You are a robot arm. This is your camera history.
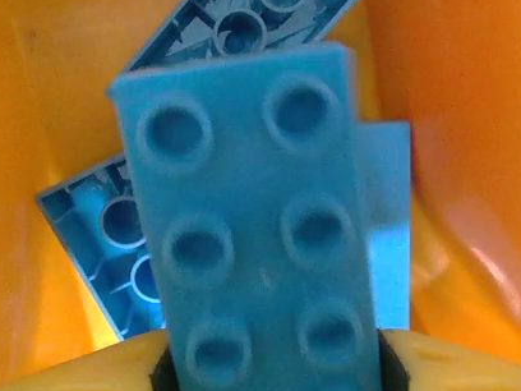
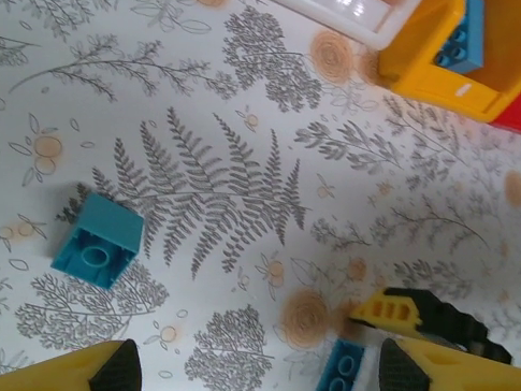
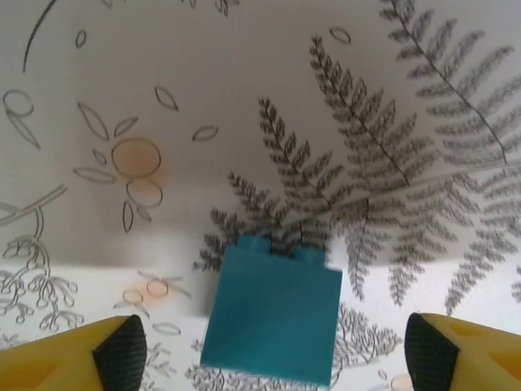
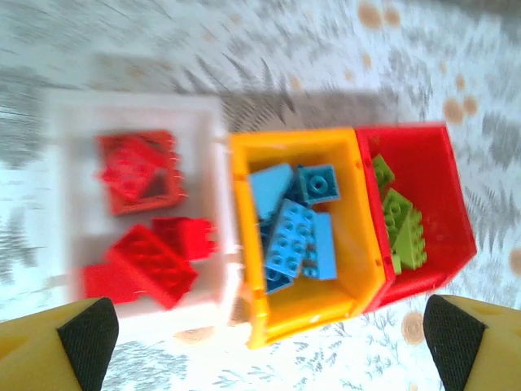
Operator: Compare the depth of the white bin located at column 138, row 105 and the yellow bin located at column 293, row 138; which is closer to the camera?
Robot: white bin
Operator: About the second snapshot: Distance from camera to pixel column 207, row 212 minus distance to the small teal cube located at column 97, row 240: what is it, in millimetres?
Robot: 56
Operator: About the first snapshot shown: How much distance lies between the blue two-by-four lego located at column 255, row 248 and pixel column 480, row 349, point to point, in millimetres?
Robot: 74
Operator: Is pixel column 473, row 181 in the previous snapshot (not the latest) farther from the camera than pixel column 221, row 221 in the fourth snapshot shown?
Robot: no
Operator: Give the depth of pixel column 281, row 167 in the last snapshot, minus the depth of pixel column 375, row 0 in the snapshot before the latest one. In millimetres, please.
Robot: 227
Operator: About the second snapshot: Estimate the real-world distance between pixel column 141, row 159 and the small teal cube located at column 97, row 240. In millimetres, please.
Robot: 57
